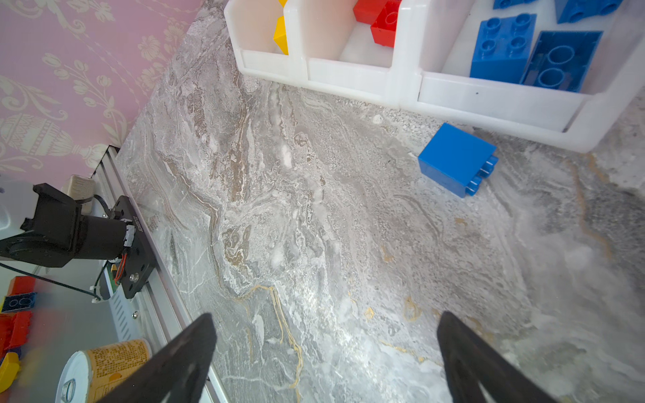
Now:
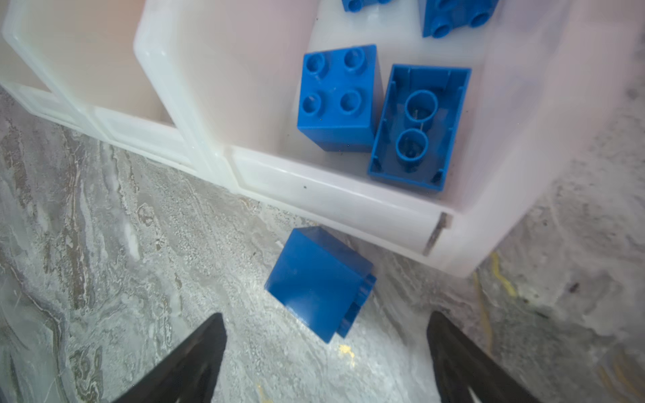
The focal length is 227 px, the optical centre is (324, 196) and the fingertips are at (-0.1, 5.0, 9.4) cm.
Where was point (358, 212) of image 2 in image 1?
[516, 106]
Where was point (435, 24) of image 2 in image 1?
[572, 11]
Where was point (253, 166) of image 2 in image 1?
[438, 83]
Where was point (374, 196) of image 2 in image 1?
[535, 92]
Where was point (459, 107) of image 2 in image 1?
[592, 53]
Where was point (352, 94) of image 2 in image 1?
[520, 38]
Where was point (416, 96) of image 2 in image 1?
[557, 49]
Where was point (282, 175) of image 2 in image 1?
[462, 87]
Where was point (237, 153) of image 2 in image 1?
[427, 76]
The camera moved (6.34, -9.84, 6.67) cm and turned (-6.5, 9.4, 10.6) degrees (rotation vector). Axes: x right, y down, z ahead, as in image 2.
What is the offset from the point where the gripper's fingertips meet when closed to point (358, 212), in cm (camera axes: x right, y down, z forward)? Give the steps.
In image 1: (516, 106)
Lens distortion: small, but non-square pixels can throw off triangulation
Depth by eye ≈ 8.7 cm
Right of the camera = (x - centre x) × depth / focal length = (358 - 324) × 8.7 / 227 = 1.3 cm
Down from the camera = (y - centre y) × depth / focal length = (212 - 196) × 8.7 / 227 = 0.6 cm
From the fingertips = (right, down, depth) - fingertips = (1.3, 0.6, 8.7) - (-0.1, 5.0, 9.4) = (1.4, -4.4, -0.7) cm
Would the fingertips close on that exact spot? no
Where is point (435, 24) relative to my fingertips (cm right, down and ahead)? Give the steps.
In image 1: (572, 11)
Lens distortion: small, but non-square pixels can throw off triangulation
Depth by eye ≈ 10.8 cm
Right of the camera ≈ 5.3 cm
Down from the camera ≈ -7.7 cm
From the fingertips = (right, down, depth) - fingertips = (5.3, -7.7, 10.8) - (-0.1, 5.0, 9.4) = (5.4, -12.7, 1.4) cm
Would the fingertips close on that exact spot? no
